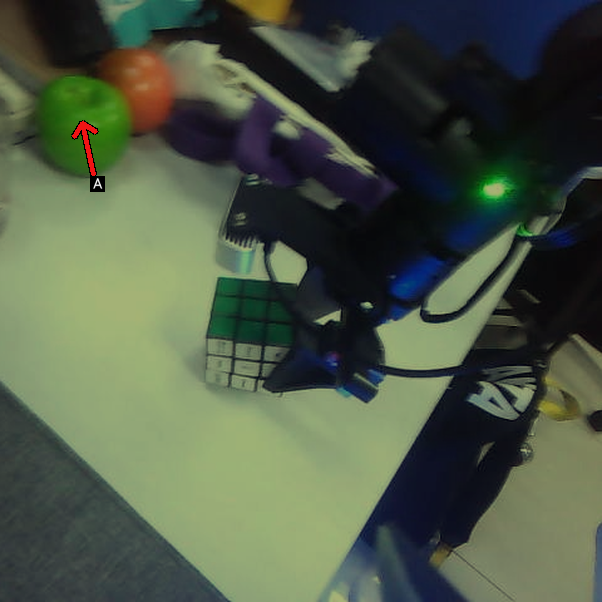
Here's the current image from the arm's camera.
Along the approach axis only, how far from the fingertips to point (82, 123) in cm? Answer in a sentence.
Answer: Depth-wise, along the approach, point (82, 123) lies in front of the fingers by 41.1 cm.
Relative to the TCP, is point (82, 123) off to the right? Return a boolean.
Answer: false
